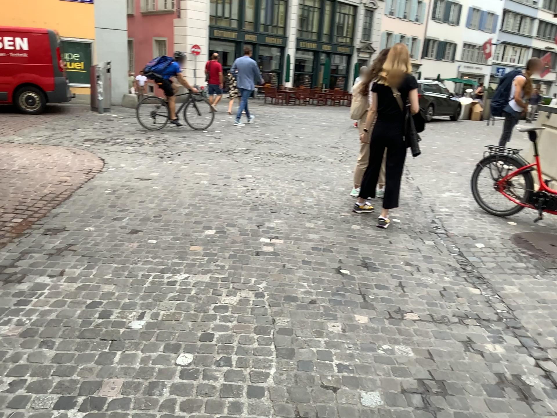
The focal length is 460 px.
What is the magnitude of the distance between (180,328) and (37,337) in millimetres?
735

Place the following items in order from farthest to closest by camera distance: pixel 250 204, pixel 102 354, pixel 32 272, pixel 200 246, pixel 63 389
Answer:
1. pixel 250 204
2. pixel 200 246
3. pixel 32 272
4. pixel 102 354
5. pixel 63 389

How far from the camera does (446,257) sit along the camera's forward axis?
388 centimetres

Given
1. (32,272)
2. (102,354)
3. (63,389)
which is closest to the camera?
(63,389)

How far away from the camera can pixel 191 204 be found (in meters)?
4.77

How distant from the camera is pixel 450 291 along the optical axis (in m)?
3.27

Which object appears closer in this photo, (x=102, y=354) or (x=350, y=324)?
(x=102, y=354)

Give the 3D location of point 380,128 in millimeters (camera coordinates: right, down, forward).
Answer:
(1014, -767, 4391)

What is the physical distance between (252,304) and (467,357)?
4.12ft

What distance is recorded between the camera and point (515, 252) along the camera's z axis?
4.06 meters

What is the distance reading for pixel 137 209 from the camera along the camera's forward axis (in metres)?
4.53

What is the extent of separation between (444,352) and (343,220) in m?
2.18

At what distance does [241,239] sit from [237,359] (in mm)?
1669

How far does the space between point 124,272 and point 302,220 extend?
1875mm

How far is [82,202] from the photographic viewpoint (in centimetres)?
467

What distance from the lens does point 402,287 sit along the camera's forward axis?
327cm

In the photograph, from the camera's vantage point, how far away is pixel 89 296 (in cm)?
286

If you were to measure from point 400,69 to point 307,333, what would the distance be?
2.72 meters

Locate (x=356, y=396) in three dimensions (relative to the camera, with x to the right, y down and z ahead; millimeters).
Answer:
(381, 861, 2129)

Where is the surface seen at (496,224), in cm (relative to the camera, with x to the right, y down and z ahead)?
(228, 15, 474)

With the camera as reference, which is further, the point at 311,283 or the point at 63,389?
the point at 311,283

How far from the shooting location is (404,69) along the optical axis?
4.24m

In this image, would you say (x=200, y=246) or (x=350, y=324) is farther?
(x=200, y=246)
